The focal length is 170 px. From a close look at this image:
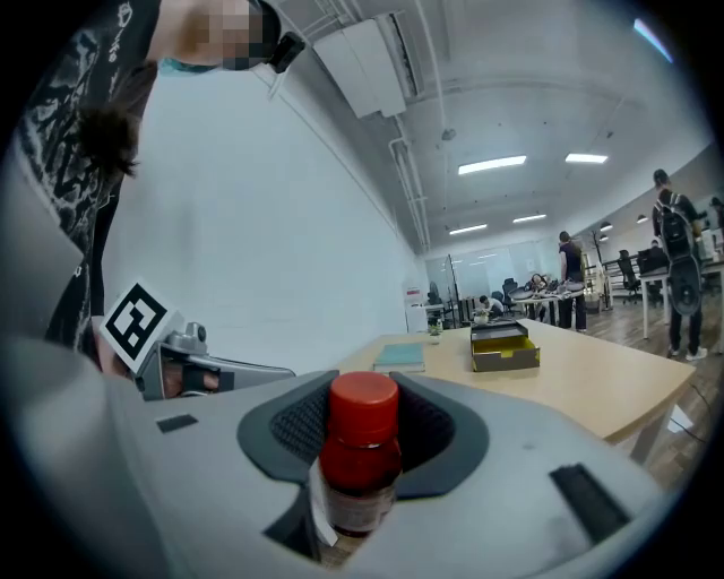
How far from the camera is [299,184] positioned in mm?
756

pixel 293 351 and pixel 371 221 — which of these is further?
pixel 371 221

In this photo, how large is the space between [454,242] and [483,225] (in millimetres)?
1143

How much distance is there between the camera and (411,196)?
283.1 cm

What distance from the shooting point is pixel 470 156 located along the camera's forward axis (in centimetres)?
273.9

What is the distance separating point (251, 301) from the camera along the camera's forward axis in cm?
46.2

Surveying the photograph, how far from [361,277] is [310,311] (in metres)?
0.631

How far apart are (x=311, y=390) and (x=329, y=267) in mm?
856

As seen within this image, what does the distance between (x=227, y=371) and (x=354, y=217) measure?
4.585ft

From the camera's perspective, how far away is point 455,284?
2.964m

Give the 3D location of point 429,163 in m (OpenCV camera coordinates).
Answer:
(1.409, -2.583, 2.998)

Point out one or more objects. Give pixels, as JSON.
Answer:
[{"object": "small bottle", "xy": [360, 454]}]

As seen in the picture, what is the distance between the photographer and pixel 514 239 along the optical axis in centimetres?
440.1

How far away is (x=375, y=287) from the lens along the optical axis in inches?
59.56

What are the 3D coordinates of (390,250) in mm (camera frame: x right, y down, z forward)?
(414, -515, 2426)

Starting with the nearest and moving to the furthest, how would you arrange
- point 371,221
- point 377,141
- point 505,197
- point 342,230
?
1. point 342,230
2. point 371,221
3. point 377,141
4. point 505,197

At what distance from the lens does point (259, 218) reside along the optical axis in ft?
1.727

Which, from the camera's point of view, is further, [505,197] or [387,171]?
[505,197]
